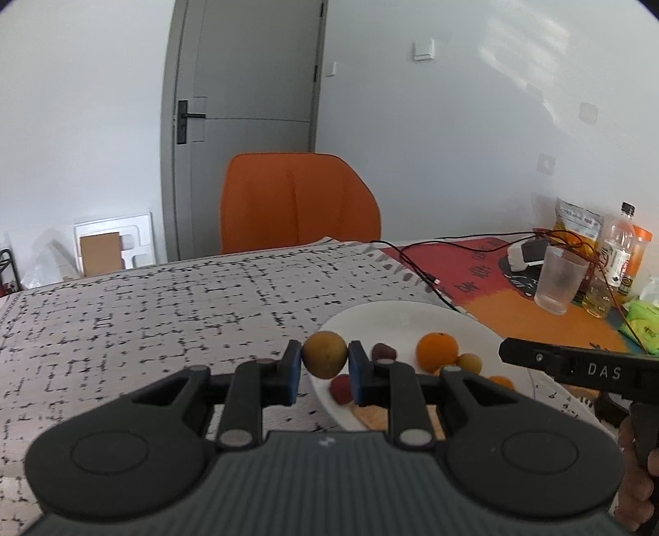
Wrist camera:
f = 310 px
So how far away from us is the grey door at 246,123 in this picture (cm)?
I'd say 147.4 cm.
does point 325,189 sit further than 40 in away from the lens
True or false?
False.
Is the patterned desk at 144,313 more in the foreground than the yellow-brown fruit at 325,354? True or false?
False.
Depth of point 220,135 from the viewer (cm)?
143.3 cm, roughly.
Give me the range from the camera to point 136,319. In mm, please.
Approximately 309 mm.
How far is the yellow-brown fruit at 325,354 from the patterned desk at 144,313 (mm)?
approx 292 mm
